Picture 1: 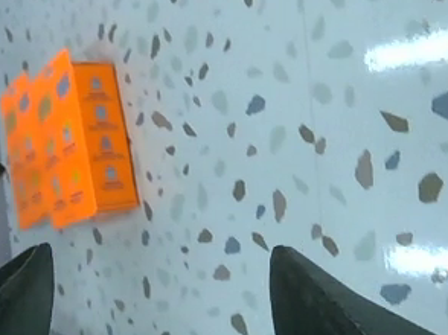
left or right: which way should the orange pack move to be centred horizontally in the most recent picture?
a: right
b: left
a
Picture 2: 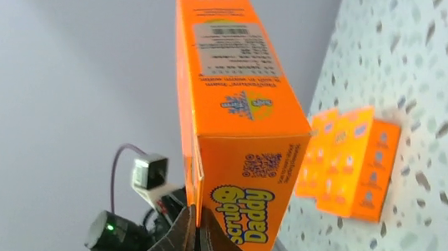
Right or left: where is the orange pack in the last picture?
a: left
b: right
b
